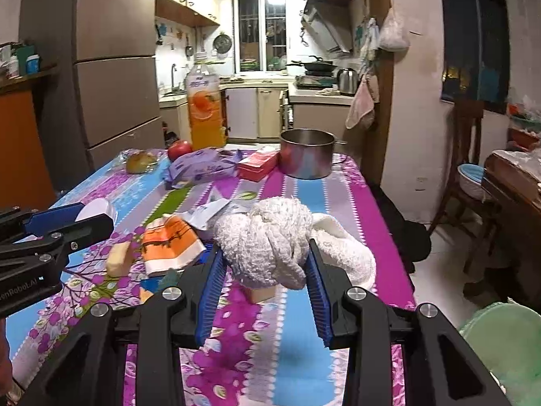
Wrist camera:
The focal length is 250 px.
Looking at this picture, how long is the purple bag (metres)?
0.190 m
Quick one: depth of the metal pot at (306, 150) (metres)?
0.551 m
